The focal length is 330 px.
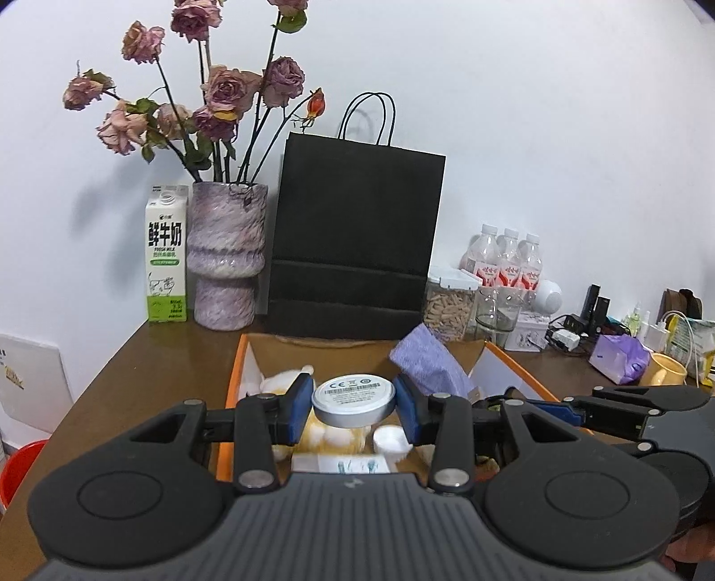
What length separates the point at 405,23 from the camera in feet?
1.62

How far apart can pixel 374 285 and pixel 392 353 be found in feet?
0.62

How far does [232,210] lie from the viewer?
46.0 centimetres

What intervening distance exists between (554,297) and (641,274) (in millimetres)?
501

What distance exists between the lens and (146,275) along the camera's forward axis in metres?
0.48

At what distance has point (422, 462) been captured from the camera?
0.30 m

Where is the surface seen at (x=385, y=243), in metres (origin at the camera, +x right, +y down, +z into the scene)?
(0.049, -0.089, 0.527)

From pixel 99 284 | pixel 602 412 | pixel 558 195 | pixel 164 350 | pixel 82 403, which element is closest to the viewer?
pixel 602 412

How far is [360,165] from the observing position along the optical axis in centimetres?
49.0

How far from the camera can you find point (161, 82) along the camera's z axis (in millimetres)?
465

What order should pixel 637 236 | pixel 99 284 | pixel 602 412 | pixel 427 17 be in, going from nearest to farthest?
1. pixel 602 412
2. pixel 427 17
3. pixel 99 284
4. pixel 637 236

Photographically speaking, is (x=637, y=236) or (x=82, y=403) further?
(x=637, y=236)

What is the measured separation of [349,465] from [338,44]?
66.6cm

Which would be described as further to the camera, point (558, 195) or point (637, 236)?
point (637, 236)

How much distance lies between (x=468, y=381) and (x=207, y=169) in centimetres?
47.2

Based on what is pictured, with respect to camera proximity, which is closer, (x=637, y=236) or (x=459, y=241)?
(x=459, y=241)

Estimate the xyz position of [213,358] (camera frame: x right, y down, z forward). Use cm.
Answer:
(-20.1, 8.5, 44.2)

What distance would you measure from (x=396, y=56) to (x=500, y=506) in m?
0.69

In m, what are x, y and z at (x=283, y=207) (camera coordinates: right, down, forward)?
(-0.108, -0.139, 0.487)

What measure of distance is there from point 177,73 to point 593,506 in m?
0.74

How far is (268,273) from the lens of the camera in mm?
580

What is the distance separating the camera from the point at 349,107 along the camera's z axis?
0.53 m

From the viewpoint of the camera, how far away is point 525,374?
364 mm
